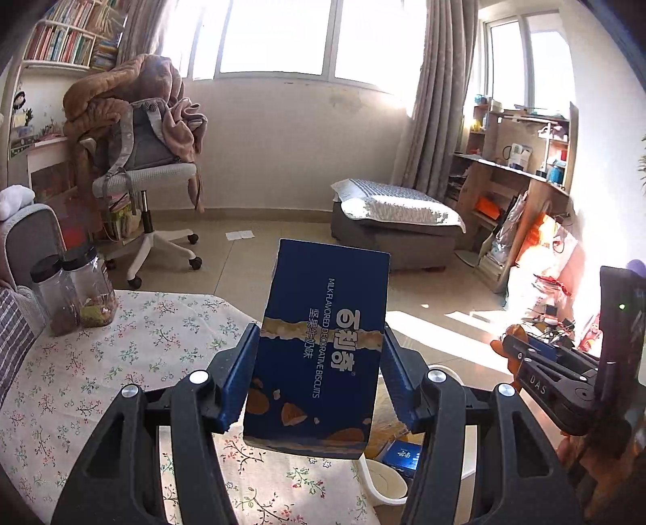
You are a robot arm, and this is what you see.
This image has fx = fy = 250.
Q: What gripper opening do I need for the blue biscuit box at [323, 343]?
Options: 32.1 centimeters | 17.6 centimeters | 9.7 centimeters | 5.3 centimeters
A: 5.3 centimeters
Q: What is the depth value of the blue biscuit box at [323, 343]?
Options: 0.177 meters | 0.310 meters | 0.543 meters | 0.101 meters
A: 0.101 meters
